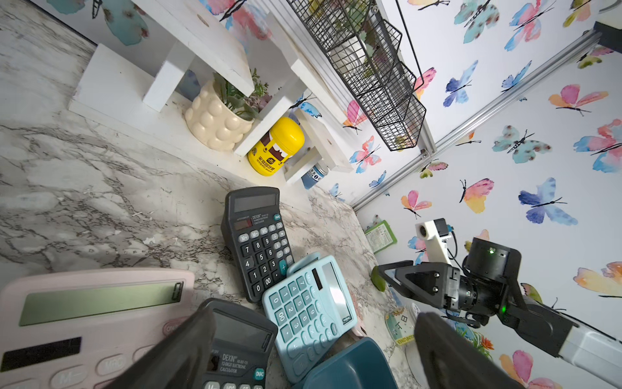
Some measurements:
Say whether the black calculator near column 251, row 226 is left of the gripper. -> yes
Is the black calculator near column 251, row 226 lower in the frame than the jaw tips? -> no
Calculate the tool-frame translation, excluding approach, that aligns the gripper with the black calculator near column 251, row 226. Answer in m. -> 0.091 m to the left; 0.090 m down
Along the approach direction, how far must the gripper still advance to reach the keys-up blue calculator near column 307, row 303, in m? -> roughly 0.163 m
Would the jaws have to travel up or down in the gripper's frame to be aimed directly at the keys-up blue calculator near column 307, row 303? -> down
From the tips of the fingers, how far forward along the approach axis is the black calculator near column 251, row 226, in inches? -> roughly 8.1 in
